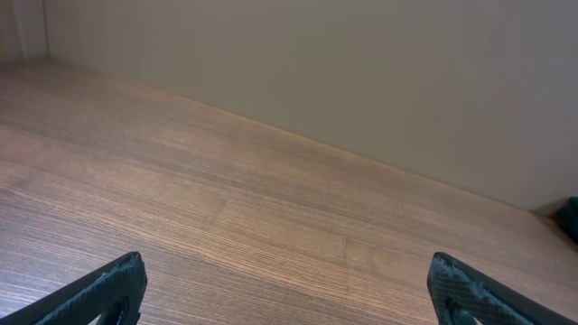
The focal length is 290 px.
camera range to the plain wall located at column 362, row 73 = 0.551 metres
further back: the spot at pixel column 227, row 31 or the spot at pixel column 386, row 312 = the spot at pixel column 227, row 31
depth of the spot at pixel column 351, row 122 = 0.602 metres
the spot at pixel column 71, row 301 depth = 0.064 metres
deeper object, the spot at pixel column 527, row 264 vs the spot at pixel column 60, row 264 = the spot at pixel column 527, row 264
